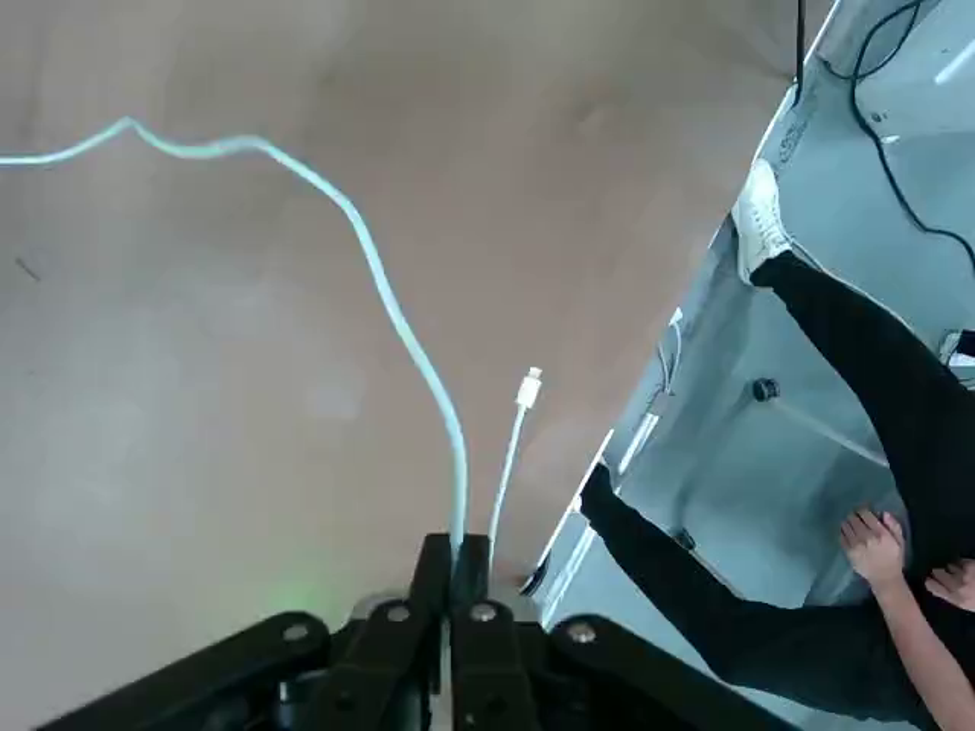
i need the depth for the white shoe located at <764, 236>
125.9 cm from the camera.

